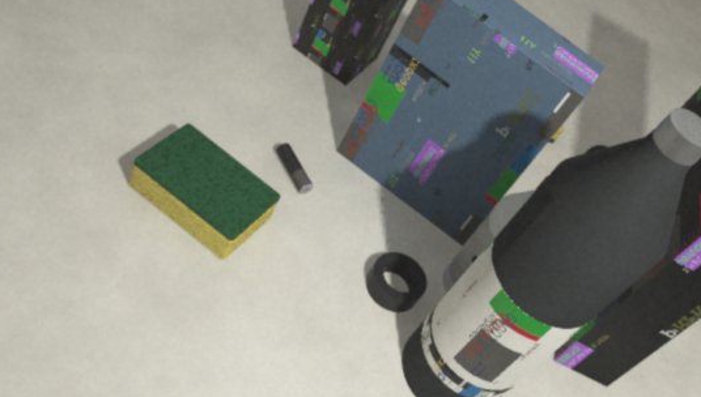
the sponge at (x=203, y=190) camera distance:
25.1 inches
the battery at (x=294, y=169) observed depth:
28.2 inches
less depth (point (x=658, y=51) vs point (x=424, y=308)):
point (x=424, y=308)
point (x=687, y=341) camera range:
30.9 inches
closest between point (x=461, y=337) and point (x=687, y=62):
point (x=461, y=337)
